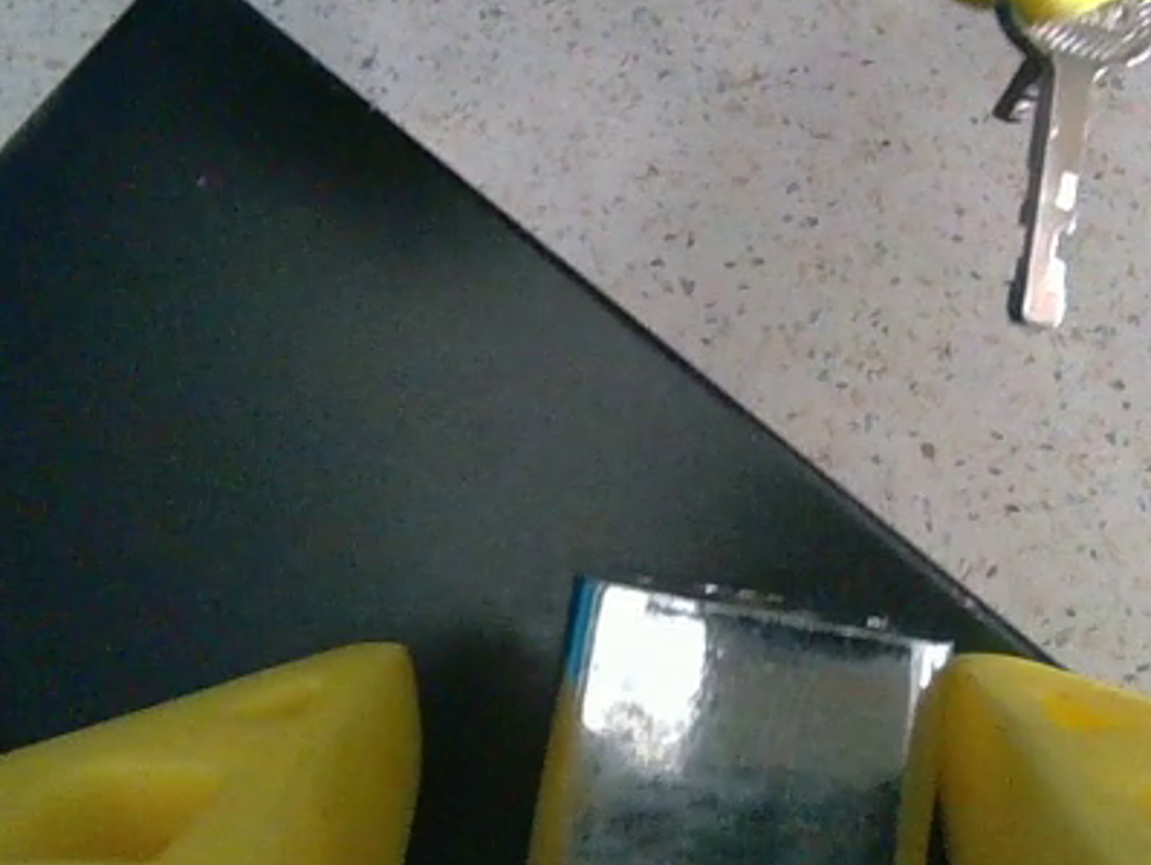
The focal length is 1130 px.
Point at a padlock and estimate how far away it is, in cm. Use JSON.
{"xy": [733, 797], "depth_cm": 8.3}
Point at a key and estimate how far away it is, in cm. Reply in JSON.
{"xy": [1051, 203], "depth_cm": 8.7}
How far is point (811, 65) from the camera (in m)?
0.29
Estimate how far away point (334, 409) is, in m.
0.11
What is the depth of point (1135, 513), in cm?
25.7
